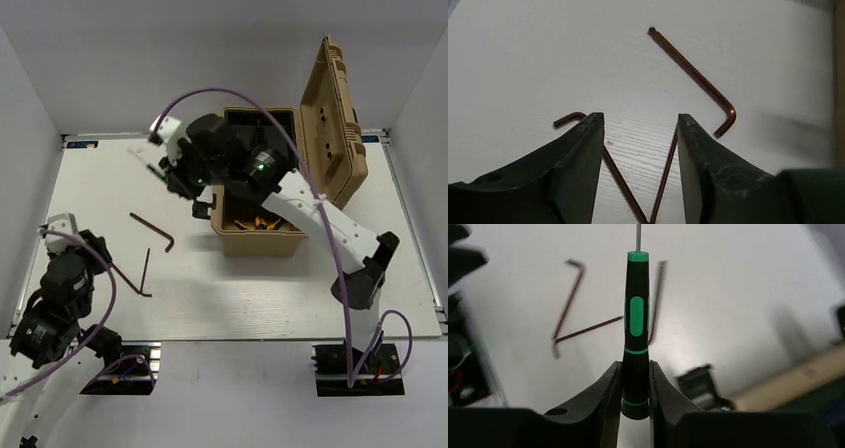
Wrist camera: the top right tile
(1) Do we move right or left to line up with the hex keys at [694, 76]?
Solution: right
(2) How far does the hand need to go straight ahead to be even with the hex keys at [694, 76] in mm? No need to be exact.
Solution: 206
